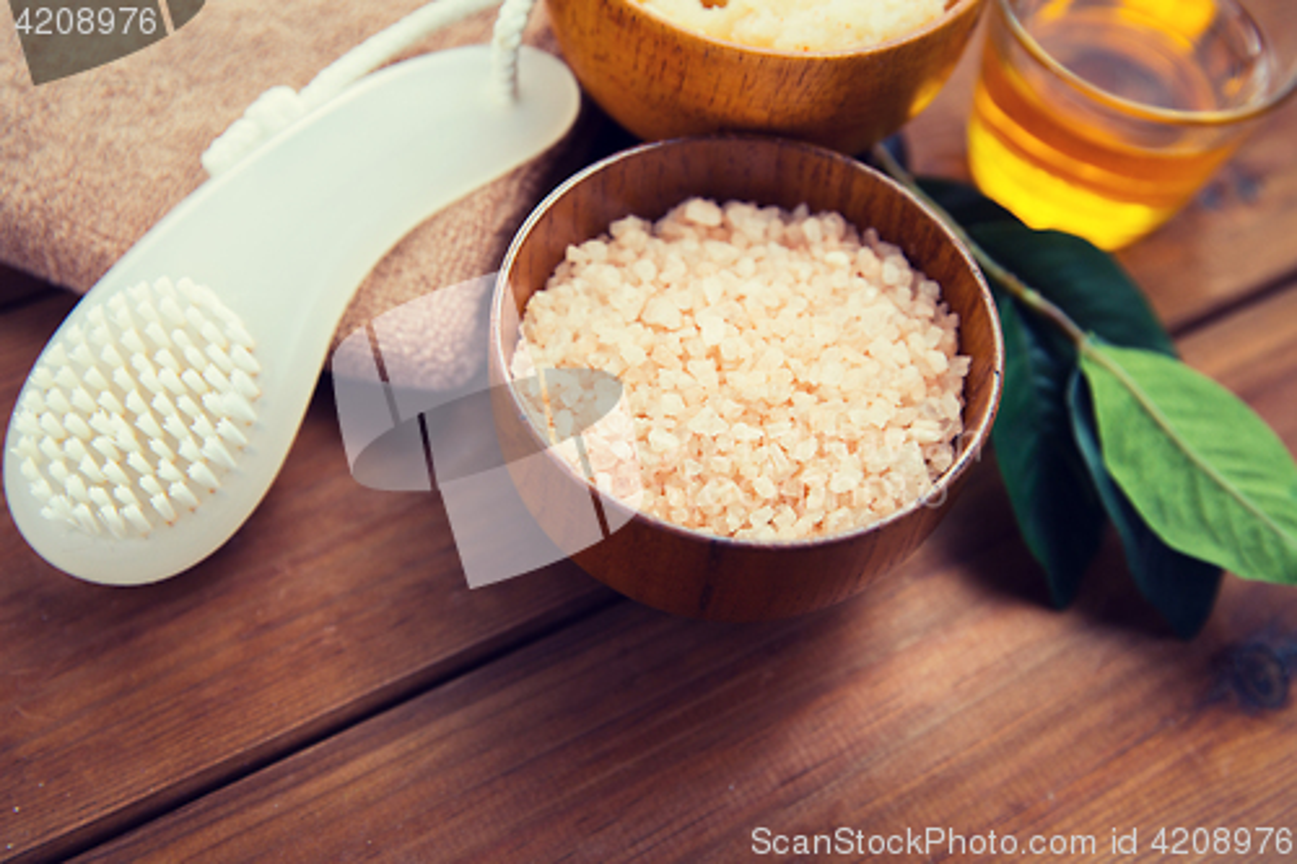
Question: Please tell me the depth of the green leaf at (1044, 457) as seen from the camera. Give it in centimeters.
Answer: Approximately 31.5 centimeters.

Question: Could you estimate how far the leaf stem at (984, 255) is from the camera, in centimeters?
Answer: Approximately 33.2 centimeters.

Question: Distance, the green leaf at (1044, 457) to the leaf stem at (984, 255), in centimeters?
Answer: Approximately 6.0 centimeters.

